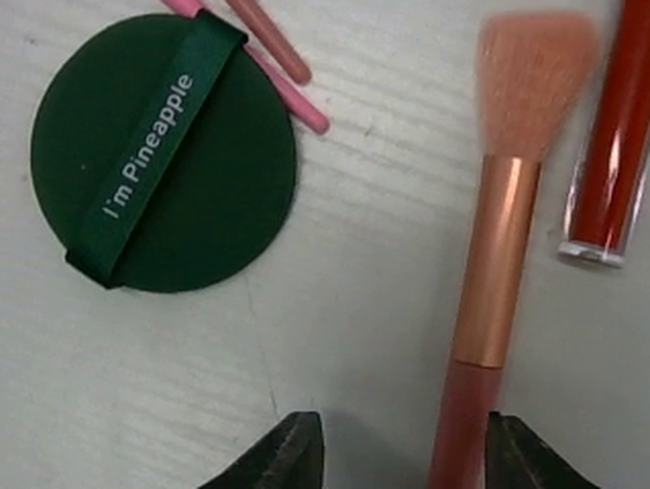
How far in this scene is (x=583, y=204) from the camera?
14.9 centimetres

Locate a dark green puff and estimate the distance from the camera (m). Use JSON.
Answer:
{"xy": [166, 149], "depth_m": 0.153}

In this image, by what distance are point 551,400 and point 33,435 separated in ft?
0.34

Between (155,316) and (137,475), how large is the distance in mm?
33

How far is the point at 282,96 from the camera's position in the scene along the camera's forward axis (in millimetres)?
158

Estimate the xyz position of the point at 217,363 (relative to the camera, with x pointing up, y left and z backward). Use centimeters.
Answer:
(-2.4, 2.1, -16.2)

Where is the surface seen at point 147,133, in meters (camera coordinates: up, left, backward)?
(0.020, 0.032, -0.153)

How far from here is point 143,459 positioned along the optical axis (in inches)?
6.44

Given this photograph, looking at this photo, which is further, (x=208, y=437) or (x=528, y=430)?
(x=208, y=437)

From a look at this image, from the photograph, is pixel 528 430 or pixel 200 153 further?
pixel 200 153

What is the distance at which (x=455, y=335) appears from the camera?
0.15 metres

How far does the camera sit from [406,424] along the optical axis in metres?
0.16

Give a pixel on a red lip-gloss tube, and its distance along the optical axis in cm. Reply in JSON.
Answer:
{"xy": [642, 62], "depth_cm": 14.6}

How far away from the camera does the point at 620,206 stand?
14.7 cm

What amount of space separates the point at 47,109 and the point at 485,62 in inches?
3.31

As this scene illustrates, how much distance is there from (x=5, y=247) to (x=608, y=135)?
0.12 meters

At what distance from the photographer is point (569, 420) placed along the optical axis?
0.15 m

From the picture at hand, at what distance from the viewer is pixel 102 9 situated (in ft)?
0.54

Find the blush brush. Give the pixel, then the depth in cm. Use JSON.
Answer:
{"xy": [490, 253], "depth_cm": 15.0}

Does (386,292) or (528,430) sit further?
(386,292)
